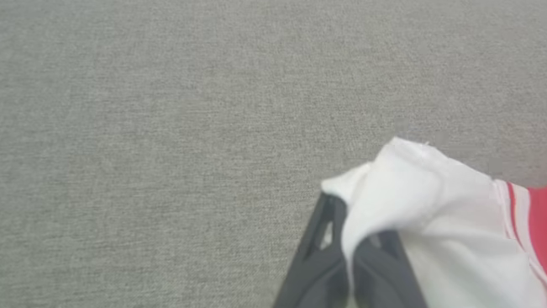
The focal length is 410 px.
closest to cam between point <121, 43> and point <113, 289>? Tell me briefly.
Answer:
It looks like point <113, 289> is nearer.
Distance of point <191, 265> from the lens? Tell me briefly.
Answer:
Maybe 18.8cm.
I'm wondering how far point <397, 130> is from point <121, 43>. Tell me briefly.
Answer:
Around 19.3cm.
Can you tell if point <397, 130> is more than 40cm away from the camera? Return a boolean.
Answer:
false
Camera distance of point <172, 193>? Tell me briefly.
Answer:
Close to 21.3cm.
Distance of point <191, 265> relative to point <218, 33>? Tell me briefly.
Answer:
That's roughly 18.3cm.
Depth reading at point <64, 39>? Tell me briefly.
Answer:
I'd estimate 30.6cm.
Please tell me the depth of point <218, 33> as seen from the camera. Tell me briefly.
Answer:
Looks like 31.1cm.
